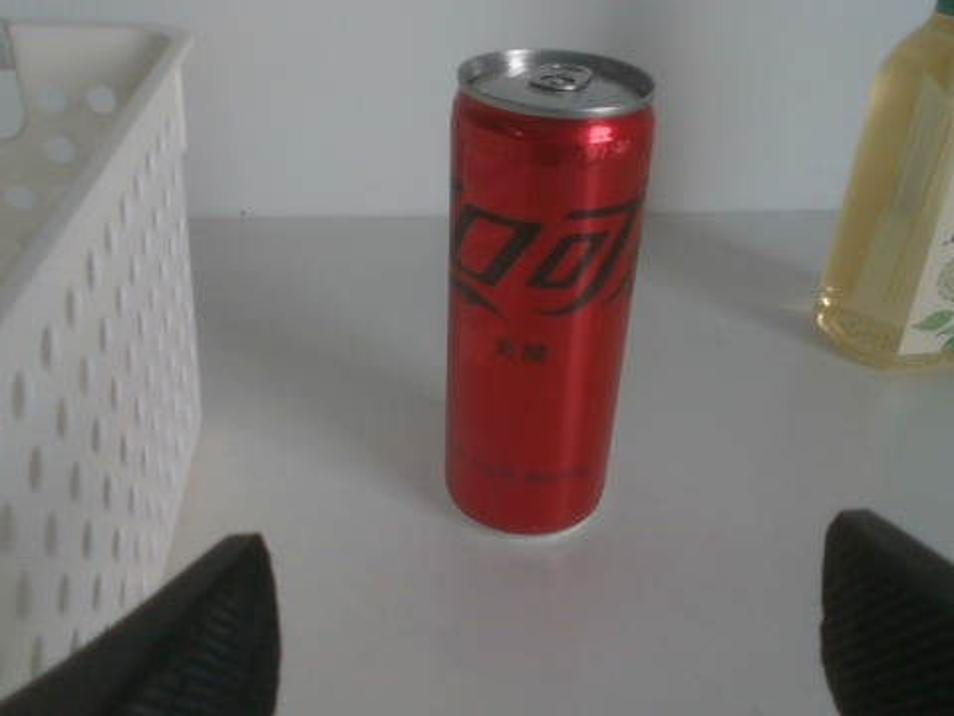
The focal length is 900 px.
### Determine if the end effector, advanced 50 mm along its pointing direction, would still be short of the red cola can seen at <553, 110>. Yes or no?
yes

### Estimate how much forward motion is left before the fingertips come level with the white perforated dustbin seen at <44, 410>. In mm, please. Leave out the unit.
52

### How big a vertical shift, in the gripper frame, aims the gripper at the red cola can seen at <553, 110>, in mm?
50 up

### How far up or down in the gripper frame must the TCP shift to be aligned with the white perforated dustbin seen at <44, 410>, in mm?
3 up

